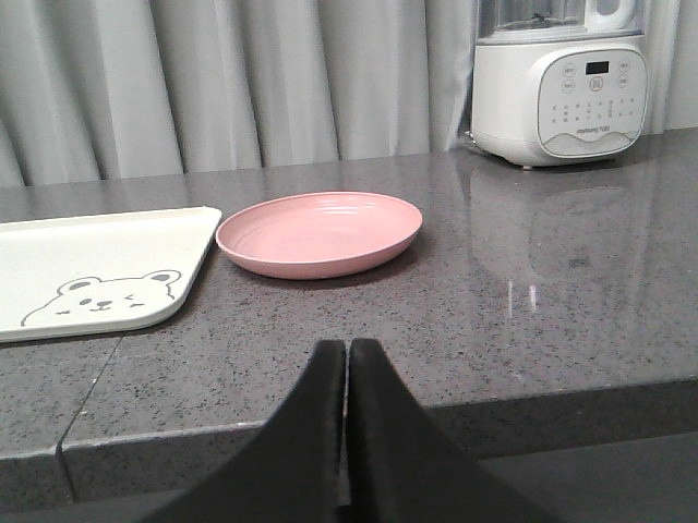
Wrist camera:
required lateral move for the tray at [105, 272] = left
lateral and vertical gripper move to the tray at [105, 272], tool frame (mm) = left: 221, down: 132
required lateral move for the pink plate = left
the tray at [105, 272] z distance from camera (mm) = 501
